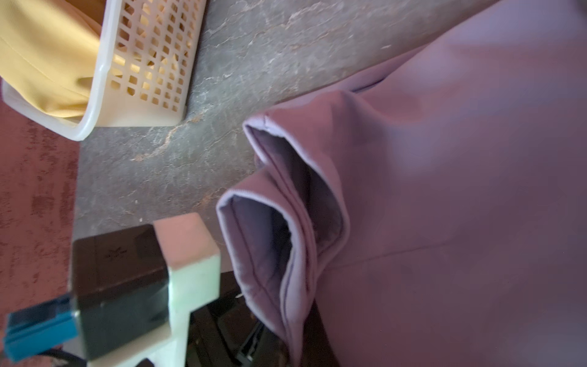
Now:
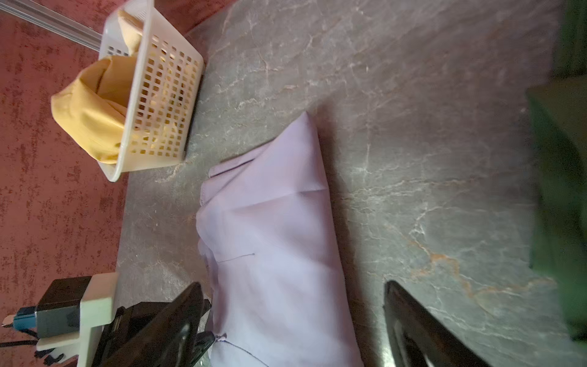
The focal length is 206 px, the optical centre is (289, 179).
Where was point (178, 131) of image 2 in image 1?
[180, 71]
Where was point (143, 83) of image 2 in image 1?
out of view
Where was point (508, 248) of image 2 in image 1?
out of view
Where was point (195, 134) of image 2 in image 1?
[204, 78]
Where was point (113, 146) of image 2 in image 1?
[73, 84]
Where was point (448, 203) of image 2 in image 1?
out of view
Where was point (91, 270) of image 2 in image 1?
[24, 304]
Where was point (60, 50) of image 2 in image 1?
out of view
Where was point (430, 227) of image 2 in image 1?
out of view
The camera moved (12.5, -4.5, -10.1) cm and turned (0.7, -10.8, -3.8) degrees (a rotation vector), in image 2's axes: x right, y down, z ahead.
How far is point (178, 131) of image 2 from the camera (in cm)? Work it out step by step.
In image 1: (180, 71)
Lens distortion: small, but non-square pixels can throw off triangulation
Depth: about 37.1 cm
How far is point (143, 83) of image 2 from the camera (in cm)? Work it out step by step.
In image 1: out of view, so can't triangulate
Depth: about 29.6 cm
